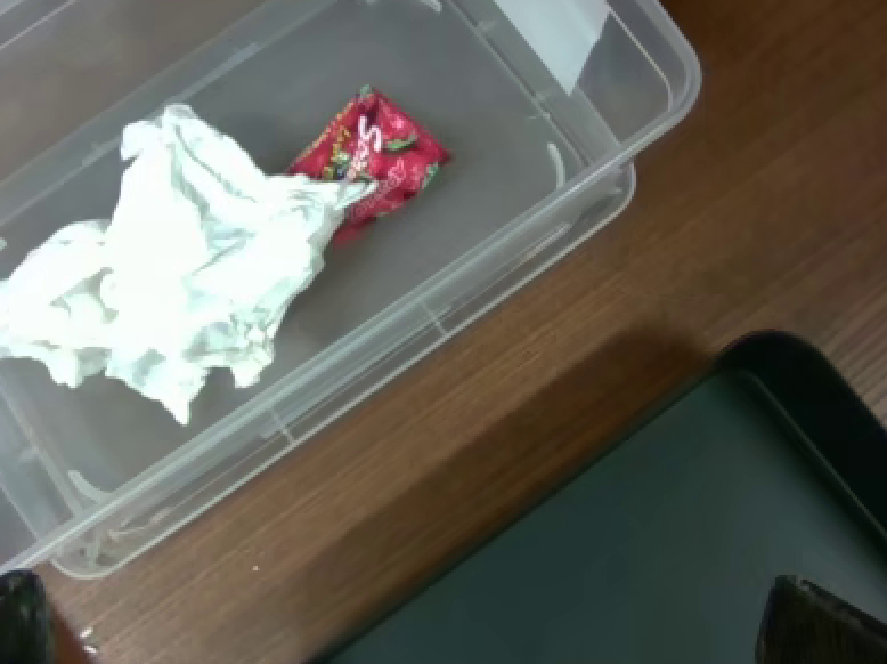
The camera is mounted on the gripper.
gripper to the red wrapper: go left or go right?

left

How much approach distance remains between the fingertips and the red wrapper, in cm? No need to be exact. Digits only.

27

